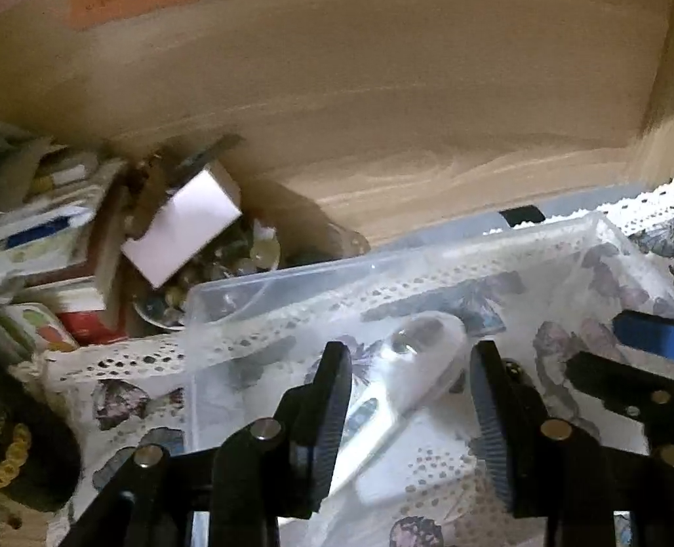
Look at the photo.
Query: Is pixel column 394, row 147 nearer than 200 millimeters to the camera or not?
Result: no
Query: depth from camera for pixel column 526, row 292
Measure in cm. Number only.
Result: 27.6
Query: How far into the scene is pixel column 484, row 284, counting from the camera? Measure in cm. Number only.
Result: 28.3
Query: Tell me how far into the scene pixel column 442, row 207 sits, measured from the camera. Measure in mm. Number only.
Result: 360
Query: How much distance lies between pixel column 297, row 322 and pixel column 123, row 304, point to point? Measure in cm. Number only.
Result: 11.4
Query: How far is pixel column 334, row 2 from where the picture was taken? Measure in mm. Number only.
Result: 217
